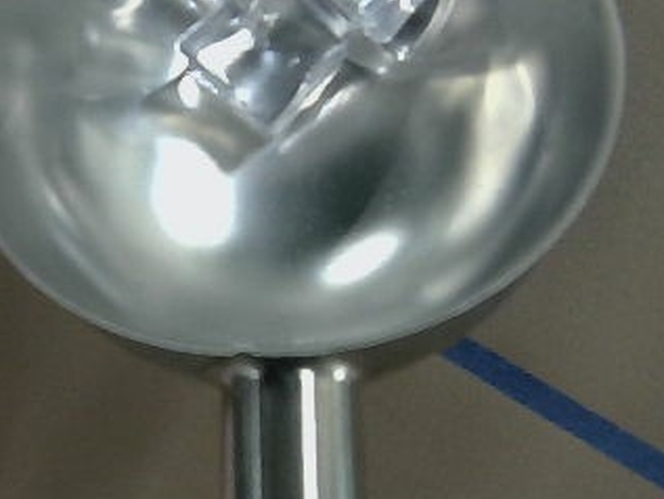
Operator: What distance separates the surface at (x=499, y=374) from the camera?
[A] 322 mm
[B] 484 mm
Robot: A
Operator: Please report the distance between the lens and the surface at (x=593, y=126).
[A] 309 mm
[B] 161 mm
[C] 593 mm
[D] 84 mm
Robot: B
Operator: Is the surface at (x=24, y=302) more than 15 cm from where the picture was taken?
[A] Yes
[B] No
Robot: A
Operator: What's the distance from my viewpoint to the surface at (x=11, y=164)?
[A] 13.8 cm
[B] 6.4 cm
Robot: A
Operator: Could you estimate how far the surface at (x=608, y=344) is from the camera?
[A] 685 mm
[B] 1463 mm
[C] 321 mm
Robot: C
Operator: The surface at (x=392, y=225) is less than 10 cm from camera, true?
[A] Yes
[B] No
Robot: B
